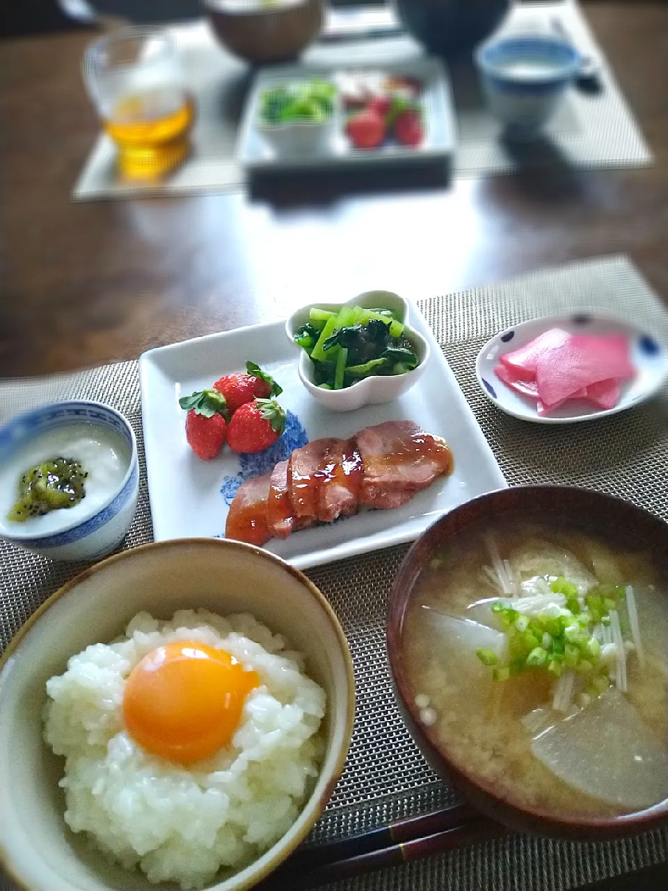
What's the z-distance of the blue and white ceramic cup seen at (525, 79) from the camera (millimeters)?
647 mm
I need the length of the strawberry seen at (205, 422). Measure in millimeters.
36 mm
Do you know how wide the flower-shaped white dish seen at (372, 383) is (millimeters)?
70 mm
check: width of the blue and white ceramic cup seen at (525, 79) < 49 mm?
no
